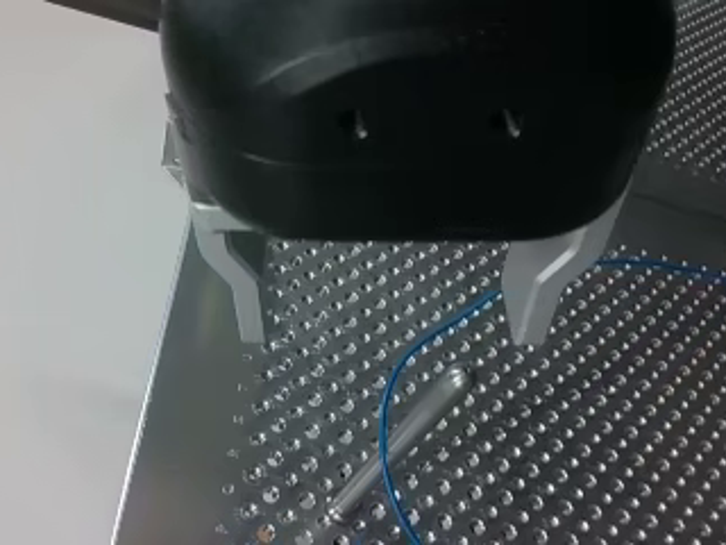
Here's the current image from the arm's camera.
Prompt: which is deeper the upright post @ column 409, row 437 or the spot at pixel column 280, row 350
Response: Out of the upright post @ column 409, row 437 and the spot at pixel column 280, row 350, the one further from the camera is the spot at pixel column 280, row 350.

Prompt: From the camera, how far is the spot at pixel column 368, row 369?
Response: From the viewpoint of this photo, the spot at pixel column 368, row 369 is 16.9 inches away.

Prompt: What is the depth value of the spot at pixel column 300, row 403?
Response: In this image, the depth of the spot at pixel column 300, row 403 is roughly 15.8 inches.

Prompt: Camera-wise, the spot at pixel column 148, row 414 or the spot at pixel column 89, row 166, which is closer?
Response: Comparing the spot at pixel column 148, row 414 with the spot at pixel column 89, row 166, the nearer to the camera is the spot at pixel column 148, row 414.

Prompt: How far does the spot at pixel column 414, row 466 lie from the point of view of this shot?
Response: In this image, the depth of the spot at pixel column 414, row 466 is roughly 15.8 inches.

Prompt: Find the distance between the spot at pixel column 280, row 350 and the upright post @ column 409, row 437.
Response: Measured point to point, the spot at pixel column 280, row 350 and the upright post @ column 409, row 437 are 6.2 inches apart.

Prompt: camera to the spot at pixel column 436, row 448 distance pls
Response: Measured from the camera, the spot at pixel column 436, row 448 is 16.3 inches away.

